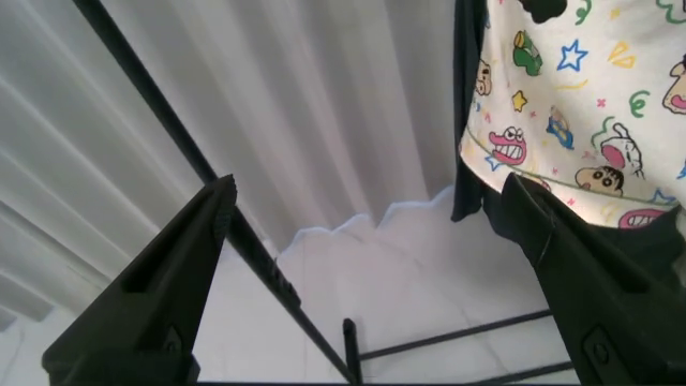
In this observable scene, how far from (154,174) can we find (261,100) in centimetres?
48.4

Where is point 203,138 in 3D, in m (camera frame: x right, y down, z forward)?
(-0.445, -0.179, 1.123)

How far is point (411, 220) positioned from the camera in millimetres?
1390

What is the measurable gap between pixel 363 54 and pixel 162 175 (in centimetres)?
80.5

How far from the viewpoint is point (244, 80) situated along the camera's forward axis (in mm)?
1036

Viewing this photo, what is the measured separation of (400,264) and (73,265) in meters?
1.31

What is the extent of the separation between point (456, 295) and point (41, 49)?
138.1 cm

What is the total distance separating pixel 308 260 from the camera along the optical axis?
141.1 cm

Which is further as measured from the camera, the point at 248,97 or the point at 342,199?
the point at 342,199

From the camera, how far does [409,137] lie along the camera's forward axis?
1208 mm

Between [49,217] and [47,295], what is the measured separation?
426 millimetres

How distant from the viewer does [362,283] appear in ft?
4.12

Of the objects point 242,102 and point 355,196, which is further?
point 355,196

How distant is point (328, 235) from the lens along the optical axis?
1471mm

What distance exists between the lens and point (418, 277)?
1207 millimetres

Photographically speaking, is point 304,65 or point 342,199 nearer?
point 304,65

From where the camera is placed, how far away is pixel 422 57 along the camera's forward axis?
3.361 ft

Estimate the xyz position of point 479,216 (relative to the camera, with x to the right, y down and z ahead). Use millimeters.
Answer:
(521, 82, 1304)

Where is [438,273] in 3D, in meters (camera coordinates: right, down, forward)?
(0.336, 0.274, 1.193)

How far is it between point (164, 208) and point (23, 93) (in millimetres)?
535

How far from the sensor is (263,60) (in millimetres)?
1000
